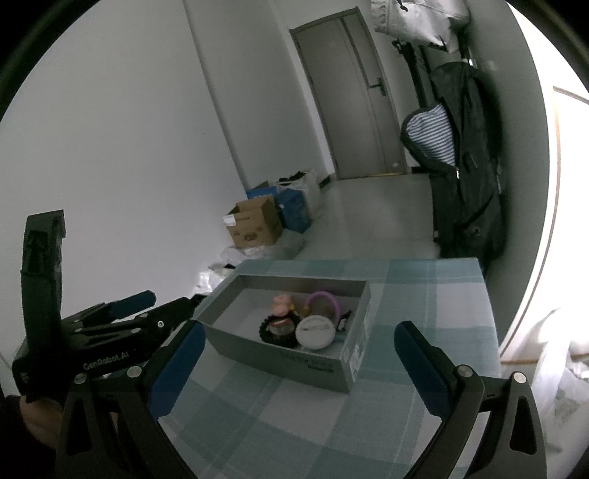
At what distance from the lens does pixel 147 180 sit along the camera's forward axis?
848 millimetres

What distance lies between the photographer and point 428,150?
1.177 ft

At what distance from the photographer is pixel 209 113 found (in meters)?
1.087

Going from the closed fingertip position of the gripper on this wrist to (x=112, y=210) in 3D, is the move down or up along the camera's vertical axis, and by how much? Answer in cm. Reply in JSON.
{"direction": "up", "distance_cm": 23.1}

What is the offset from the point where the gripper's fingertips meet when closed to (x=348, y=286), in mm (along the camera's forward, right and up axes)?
(103, 49, 4)

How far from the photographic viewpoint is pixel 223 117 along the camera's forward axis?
3.959 ft

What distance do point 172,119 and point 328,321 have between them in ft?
4.083

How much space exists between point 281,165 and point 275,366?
70.26 inches

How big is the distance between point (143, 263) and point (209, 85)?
1.137 metres

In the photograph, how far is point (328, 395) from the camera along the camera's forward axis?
0.182 meters

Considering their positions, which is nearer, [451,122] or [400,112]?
[451,122]

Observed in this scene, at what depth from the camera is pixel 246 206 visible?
4.175ft

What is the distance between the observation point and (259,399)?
194 millimetres

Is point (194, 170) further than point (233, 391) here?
Yes

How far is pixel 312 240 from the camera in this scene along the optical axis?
1398 millimetres

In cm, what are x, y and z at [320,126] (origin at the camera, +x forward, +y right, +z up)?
(220.0, 21.9, 141.2)

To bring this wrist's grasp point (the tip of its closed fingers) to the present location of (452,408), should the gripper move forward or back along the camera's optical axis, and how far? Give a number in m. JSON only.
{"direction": "back", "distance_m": 0.082}

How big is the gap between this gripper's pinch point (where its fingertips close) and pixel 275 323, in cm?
12.9

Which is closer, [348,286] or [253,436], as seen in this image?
[253,436]

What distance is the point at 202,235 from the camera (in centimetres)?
115.2

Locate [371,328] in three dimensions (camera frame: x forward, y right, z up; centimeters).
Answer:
(23.8, 8.0, -8.2)

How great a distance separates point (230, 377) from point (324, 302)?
0.142 m

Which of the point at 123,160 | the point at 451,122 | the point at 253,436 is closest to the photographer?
the point at 253,436

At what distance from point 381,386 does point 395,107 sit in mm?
2385

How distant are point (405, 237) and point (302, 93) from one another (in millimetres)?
1925

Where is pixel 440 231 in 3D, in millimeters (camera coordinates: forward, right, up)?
(449, 321, 57)

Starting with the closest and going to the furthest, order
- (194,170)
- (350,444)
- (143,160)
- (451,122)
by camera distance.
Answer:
(350,444) < (451,122) < (143,160) < (194,170)
